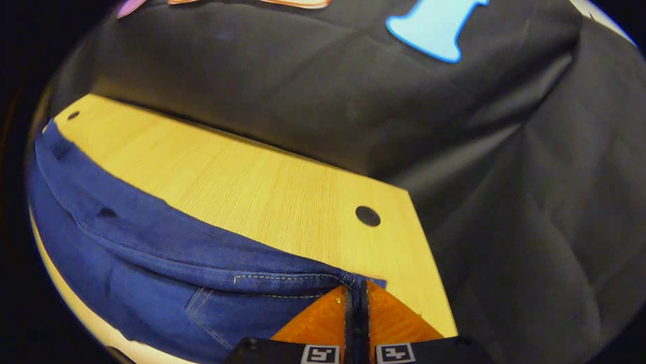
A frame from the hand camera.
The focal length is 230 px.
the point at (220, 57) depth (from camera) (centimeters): 34
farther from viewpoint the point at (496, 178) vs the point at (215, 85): point at (496, 178)
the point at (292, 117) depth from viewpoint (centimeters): 46
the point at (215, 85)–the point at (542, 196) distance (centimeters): 89
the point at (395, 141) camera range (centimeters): 51
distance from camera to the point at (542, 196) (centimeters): 38
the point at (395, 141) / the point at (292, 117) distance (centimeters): 26
